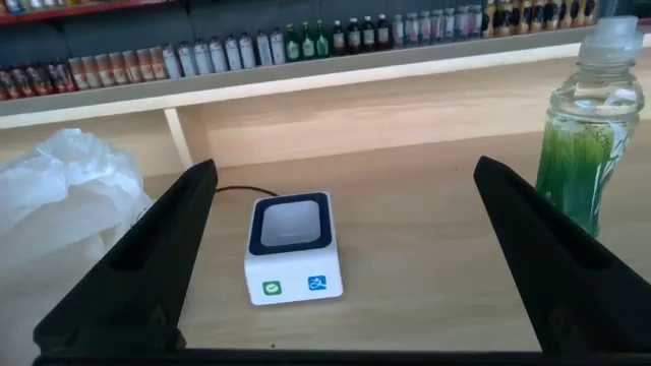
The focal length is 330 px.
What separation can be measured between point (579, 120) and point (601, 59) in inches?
2.02

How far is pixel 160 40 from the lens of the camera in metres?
1.954

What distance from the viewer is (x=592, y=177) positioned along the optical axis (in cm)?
30.6

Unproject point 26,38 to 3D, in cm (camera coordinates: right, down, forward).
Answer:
(-167.4, -81.8, 186.1)

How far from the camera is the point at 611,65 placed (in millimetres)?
272

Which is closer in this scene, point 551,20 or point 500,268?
point 500,268

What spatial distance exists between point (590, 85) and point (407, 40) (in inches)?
66.09

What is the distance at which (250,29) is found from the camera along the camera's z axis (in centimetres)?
194.7

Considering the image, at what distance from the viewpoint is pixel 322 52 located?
187.5 cm

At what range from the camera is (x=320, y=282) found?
328 millimetres

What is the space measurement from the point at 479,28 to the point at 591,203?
5.565 ft

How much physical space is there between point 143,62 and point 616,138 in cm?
213.7

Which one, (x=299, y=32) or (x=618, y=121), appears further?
(x=299, y=32)

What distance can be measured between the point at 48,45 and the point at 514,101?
2.422m

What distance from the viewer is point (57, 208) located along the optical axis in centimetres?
33.1

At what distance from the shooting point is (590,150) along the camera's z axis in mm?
296

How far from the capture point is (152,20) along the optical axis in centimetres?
190.6

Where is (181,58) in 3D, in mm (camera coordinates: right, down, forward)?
(-809, -711, 1885)

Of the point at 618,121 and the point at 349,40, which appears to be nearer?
the point at 618,121

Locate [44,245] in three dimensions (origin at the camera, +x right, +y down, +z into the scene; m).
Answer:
(-0.287, 0.065, 0.338)
